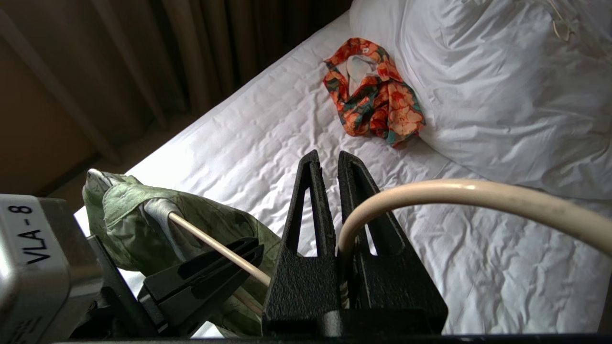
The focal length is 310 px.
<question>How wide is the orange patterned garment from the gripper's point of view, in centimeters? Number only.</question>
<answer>22.4</answer>
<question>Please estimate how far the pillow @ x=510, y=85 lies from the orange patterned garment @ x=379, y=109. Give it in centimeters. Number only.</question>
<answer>33.9</answer>
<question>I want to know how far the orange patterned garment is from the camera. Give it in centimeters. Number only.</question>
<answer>92.1</answer>
